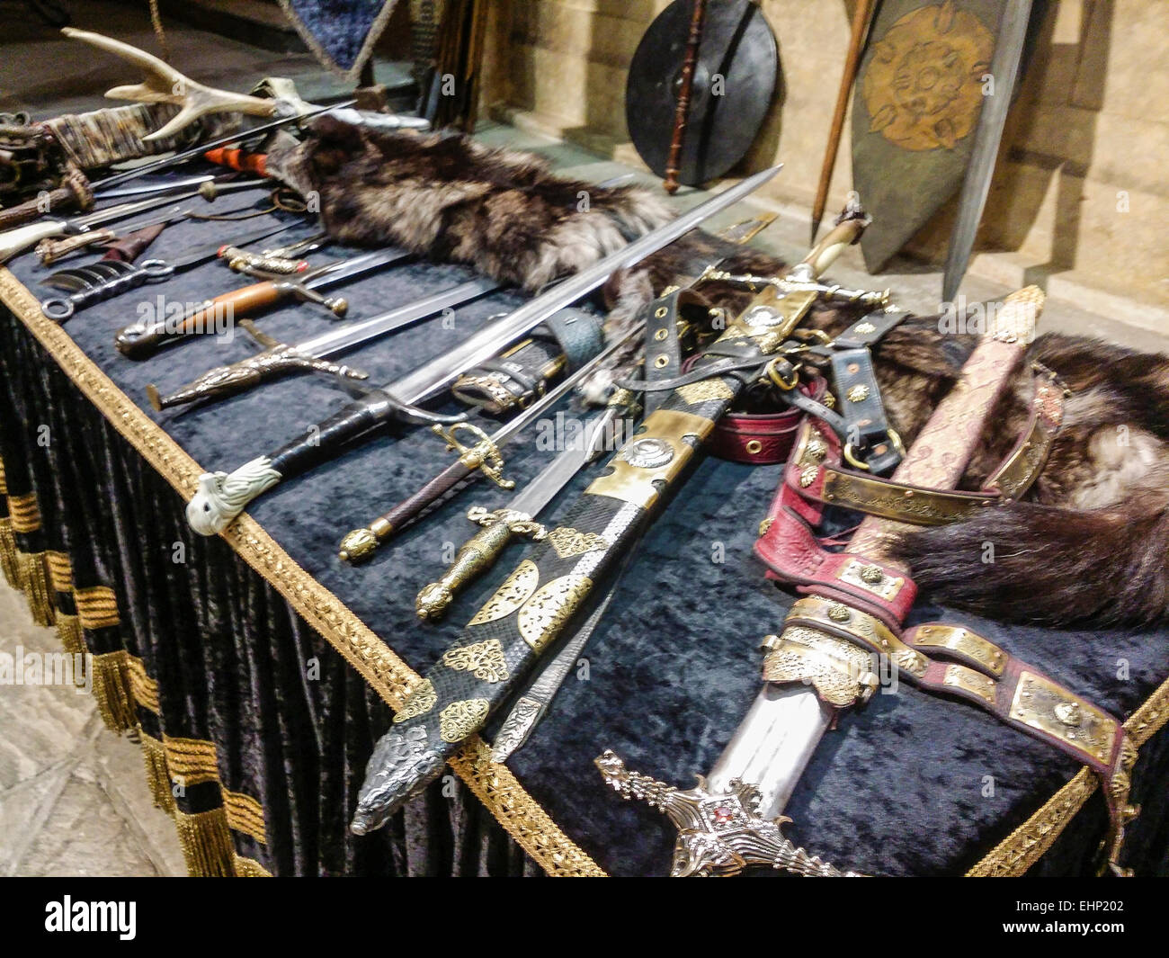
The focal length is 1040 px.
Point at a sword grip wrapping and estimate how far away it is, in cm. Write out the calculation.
Location: (197, 320)
Opposite edges: (118, 349), (280, 290)
Size in pixels = √((280 - 118)² + (349 - 290)²) = 172 px
Physical size ≈ 20.5 cm
Distance = focal length × physical size / size in pixels = 1040 × 20.5 / 172 = 124.0 cm
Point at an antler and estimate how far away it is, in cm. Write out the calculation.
Location: (171, 88)
Opposite edges: (61, 31), (269, 116)
Size in pixels = √((269 - 61)² + (116 - 31)²) = 225 px
Physical size ≈ 36.3 cm
Distance = focal length × physical size / size in pixels = 1040 × 36.3 / 225 = 167.8 cm
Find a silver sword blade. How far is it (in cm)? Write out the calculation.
Location: (557, 299)
Opposite edges: (397, 398), (775, 166)
Size in pixels = √((775 - 397)² + (398 - 166)²) = 444 px
Physical size ≈ 51.3 cm
Distance = focal length × physical size / size in pixels = 1040 × 51.3 / 444 = 120.2 cm
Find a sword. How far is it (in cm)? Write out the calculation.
Location: (580, 545)
Opposite edges: (351, 826), (861, 213)
Size in pixels = √((861 - 351)² + (826 - 213)²) = 797 px
Physical size ≈ 66.4 cm
Distance = focal length × physical size / size in pixels = 1040 × 66.4 / 797 = 86.6 cm
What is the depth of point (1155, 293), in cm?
151.9
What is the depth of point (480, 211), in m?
1.40
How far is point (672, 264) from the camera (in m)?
1.27
